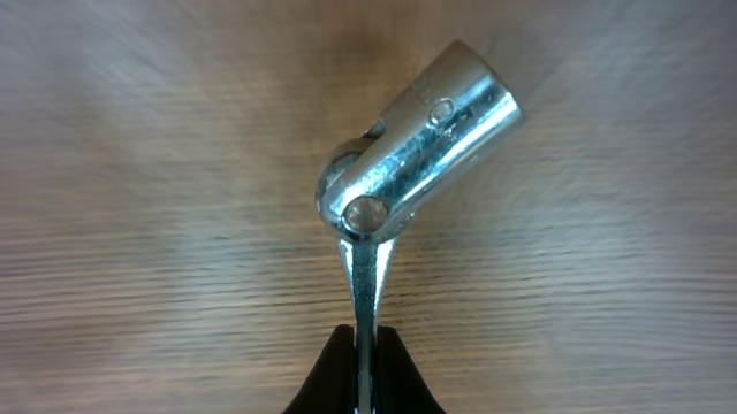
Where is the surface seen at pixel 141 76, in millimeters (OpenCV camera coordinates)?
(-46, -27, 76)

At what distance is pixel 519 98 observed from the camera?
0.081 metres

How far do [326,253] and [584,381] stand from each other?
0.101m

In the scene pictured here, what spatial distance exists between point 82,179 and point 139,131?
0.020m

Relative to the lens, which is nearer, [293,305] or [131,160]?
[131,160]

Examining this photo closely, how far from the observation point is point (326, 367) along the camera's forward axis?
2.72 inches

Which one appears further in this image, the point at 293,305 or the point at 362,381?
the point at 293,305

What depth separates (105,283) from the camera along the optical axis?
0.100m

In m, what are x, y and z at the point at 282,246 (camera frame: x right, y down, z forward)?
(-0.021, 0.011, 0.096)

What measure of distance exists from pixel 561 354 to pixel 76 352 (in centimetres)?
15.1

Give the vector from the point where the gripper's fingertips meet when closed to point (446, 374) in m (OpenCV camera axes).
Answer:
(0.027, 0.020, 0.027)

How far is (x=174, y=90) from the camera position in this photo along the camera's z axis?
7.7 centimetres

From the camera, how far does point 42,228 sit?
92mm

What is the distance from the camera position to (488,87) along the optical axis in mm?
62

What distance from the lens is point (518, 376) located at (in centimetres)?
12.4

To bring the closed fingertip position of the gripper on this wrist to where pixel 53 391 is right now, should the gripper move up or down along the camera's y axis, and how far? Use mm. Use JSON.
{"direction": "down", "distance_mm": 25}

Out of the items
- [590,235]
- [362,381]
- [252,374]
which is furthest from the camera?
[252,374]

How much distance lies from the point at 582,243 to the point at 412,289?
0.047 meters

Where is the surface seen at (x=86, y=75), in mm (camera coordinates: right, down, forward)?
(-57, -27, 76)

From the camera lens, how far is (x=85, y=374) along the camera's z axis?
116 mm

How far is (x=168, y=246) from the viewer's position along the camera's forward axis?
0.313 feet

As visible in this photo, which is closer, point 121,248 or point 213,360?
point 121,248

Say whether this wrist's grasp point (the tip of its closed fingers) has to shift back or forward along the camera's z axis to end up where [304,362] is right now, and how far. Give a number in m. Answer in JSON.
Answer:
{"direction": "forward", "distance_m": 0.022}

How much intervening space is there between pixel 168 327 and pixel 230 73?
3.01 inches

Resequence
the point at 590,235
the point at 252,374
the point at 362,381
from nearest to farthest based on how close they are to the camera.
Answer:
1. the point at 362,381
2. the point at 590,235
3. the point at 252,374

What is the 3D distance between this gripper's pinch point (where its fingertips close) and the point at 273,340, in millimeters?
33

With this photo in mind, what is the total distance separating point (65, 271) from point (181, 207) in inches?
1.56
